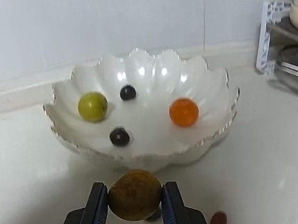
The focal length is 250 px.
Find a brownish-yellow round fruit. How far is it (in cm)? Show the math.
Location: (135, 195)
Edge pixels: (132, 221), (137, 169)
Apparent size = √((137 - 132)² + (221 - 169)²) = 52 px
True size ≈ 2.6 cm
Distance = focal length × true size / apparent size = 250 × 2.6 / 52 = 12.5 cm
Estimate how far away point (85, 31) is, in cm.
44.0
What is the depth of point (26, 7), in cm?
38.6
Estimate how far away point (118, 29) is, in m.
0.45
